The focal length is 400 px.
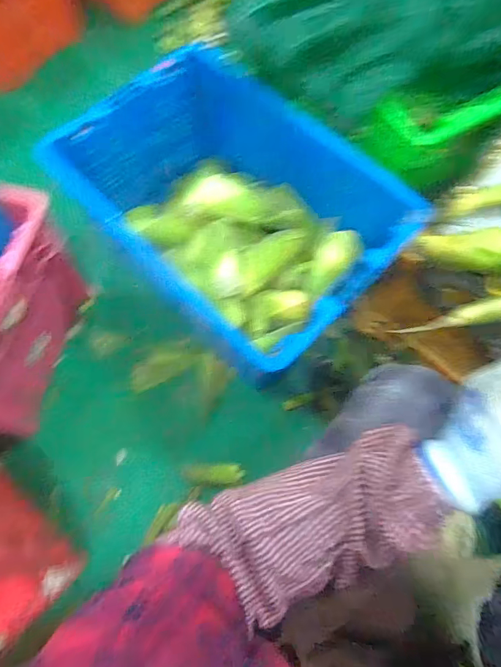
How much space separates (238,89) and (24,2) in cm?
73.4

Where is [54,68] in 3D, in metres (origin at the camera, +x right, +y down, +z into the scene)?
(-0.591, -0.797, 1.208)

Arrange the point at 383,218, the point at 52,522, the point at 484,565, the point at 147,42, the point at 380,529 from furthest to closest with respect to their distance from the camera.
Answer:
the point at 147,42 → the point at 383,218 → the point at 52,522 → the point at 484,565 → the point at 380,529

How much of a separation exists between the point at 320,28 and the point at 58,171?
0.573 meters

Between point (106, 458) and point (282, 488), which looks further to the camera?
point (106, 458)

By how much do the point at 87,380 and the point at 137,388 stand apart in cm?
10.7

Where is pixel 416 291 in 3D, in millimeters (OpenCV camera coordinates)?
(308, -78, 743)

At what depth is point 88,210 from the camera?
2.793 ft

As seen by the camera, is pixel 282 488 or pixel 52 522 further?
pixel 52 522

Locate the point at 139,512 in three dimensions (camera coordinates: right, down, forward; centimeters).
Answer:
(-21.9, 35.5, 79.6)

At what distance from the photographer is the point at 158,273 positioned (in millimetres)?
890

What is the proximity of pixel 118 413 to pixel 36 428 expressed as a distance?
158 millimetres

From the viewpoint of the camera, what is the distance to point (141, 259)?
89.0cm

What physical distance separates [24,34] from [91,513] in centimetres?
128.1

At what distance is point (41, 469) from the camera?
783 millimetres

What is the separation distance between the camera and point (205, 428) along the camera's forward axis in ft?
2.812

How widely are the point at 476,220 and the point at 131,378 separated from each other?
2.422 feet

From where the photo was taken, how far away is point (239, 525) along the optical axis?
0.333 m

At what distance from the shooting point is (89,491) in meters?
0.799

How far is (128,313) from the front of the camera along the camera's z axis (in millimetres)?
908

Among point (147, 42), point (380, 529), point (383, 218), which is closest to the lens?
point (380, 529)

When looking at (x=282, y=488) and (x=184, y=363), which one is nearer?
(x=282, y=488)

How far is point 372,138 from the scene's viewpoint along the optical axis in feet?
2.646
